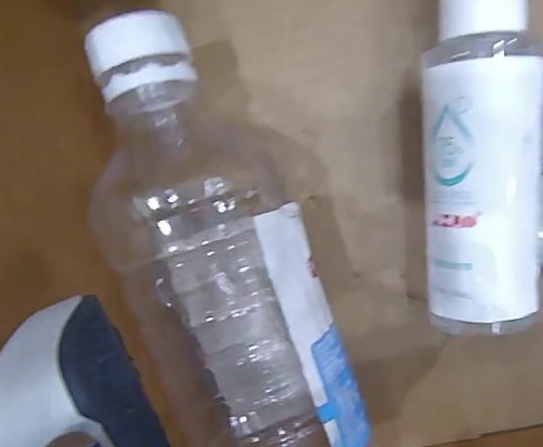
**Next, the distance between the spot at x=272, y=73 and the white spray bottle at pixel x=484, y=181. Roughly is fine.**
around 90 millimetres

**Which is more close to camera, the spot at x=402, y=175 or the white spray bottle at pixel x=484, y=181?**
the white spray bottle at pixel x=484, y=181

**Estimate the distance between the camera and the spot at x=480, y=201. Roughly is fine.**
around 154 millimetres

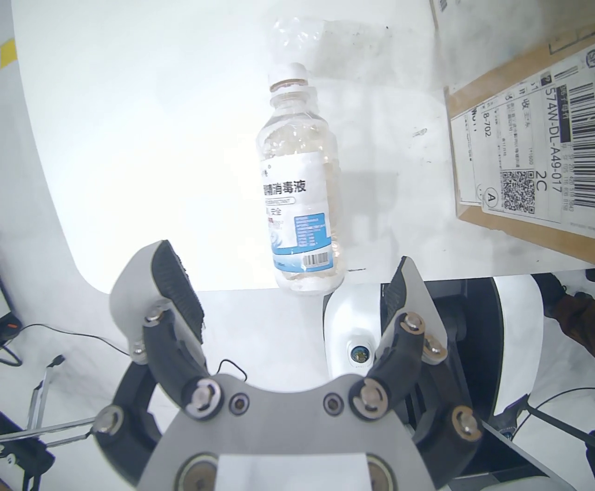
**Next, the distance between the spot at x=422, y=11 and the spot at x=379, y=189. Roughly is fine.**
around 151 millimetres

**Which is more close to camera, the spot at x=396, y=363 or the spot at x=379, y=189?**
the spot at x=396, y=363

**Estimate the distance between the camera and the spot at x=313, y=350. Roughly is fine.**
around 1024 millimetres

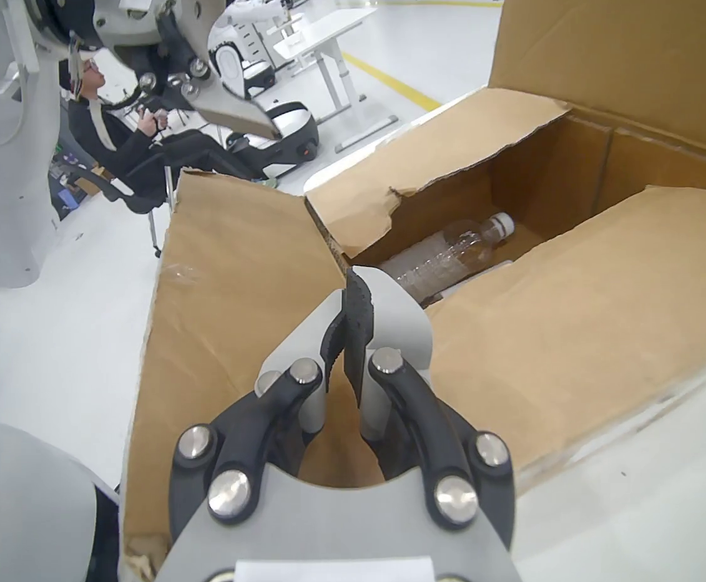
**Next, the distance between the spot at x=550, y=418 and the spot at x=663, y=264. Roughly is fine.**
around 100 millimetres

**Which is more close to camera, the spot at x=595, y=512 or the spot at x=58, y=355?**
the spot at x=595, y=512

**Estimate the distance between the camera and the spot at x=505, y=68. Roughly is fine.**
around 289 millimetres

